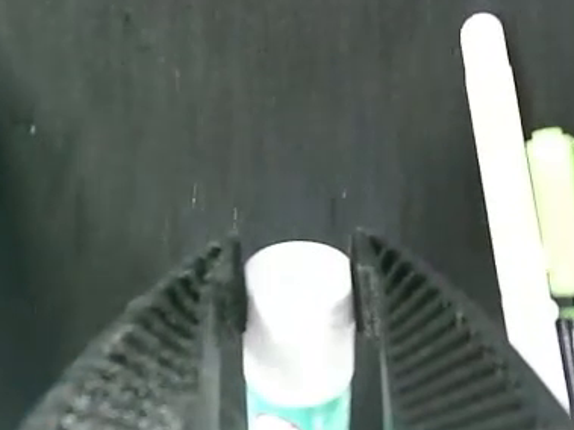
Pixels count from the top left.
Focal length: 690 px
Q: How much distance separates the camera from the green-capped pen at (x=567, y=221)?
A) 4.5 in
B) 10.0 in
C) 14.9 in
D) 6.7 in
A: D)
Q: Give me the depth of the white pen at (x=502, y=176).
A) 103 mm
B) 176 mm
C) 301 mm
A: B)
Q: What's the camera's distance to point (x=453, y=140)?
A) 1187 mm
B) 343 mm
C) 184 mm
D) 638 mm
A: C)
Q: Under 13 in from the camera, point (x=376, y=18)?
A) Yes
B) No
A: A)
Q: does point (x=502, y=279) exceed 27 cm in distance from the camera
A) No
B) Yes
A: A)
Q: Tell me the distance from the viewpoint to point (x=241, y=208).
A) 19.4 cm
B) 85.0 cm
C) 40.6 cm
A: A)
